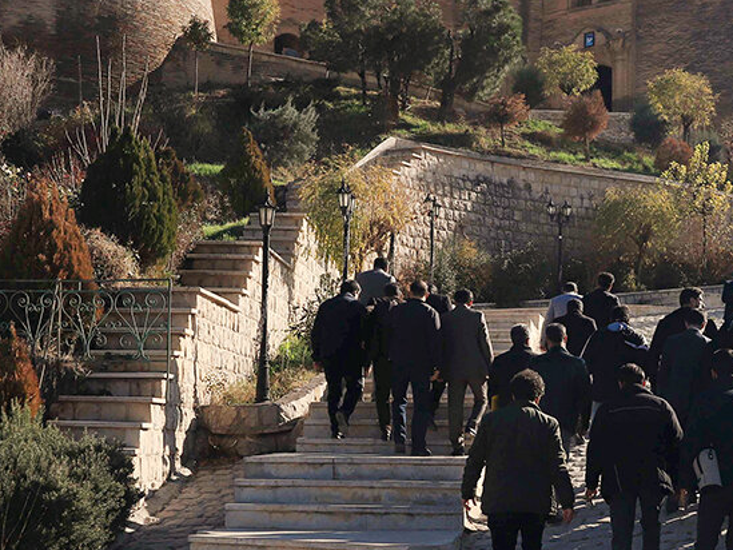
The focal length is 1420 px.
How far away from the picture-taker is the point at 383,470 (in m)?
9.30

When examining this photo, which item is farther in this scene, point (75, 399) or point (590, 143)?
point (590, 143)

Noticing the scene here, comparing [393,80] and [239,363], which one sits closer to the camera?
[239,363]

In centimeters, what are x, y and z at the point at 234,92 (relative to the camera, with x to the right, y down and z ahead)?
(-240, -332, 2568)

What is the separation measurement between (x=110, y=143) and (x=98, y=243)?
292 cm

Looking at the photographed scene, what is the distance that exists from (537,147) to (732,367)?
2222cm

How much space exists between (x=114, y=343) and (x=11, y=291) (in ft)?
3.19

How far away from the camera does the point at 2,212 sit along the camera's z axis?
14173mm

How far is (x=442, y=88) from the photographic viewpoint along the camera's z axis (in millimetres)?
28266

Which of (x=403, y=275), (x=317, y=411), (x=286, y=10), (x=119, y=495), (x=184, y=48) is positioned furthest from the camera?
(x=286, y=10)

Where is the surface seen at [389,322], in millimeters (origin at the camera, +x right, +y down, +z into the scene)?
(155, 333, 10170)

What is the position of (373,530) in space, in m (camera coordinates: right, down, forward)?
(0.03, 1.49, 8.46)

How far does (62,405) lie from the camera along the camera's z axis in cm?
1103

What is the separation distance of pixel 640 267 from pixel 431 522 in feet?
47.3

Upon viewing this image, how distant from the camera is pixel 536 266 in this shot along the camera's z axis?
842 inches

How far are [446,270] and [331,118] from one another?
7.69 meters

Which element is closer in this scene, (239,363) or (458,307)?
(458,307)

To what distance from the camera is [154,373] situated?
1132 centimetres

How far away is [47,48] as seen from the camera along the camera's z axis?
2546 cm

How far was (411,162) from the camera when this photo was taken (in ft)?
65.8

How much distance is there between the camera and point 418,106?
28.8 meters

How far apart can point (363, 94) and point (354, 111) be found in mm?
1246

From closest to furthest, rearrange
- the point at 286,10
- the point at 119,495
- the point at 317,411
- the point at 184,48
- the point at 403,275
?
the point at 119,495
the point at 317,411
the point at 403,275
the point at 184,48
the point at 286,10
